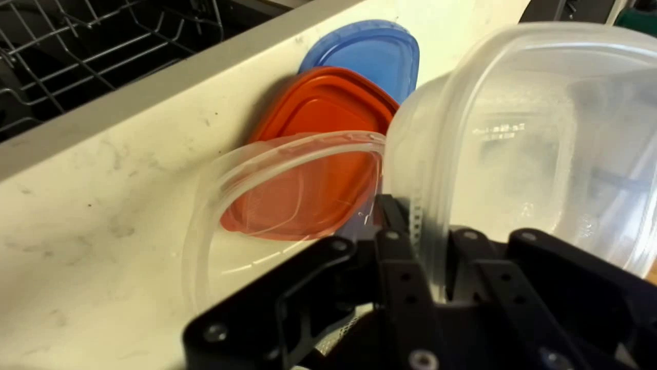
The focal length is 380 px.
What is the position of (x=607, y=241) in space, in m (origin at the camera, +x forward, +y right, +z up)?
(0.218, 0.160, -0.033)

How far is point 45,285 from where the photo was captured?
9.14 inches

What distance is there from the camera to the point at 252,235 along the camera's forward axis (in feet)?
1.105

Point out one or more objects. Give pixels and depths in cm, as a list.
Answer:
- bowl (539,139): 20.9 cm

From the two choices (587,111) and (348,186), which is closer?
(587,111)

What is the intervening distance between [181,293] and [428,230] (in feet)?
0.850

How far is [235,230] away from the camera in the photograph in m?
0.322

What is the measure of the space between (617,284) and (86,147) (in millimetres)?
248

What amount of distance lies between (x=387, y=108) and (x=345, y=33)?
0.076 meters

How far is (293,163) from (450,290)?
0.521 ft

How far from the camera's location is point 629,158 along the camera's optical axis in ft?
0.666

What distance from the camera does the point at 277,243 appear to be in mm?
365

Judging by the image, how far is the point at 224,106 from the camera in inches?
10.53

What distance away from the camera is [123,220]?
9.87 inches

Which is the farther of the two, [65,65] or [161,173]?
[65,65]

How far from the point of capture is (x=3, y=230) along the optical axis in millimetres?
202

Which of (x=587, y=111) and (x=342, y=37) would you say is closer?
(x=587, y=111)

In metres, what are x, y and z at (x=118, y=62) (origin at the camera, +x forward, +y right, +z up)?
(0.479, -0.269, 0.156)
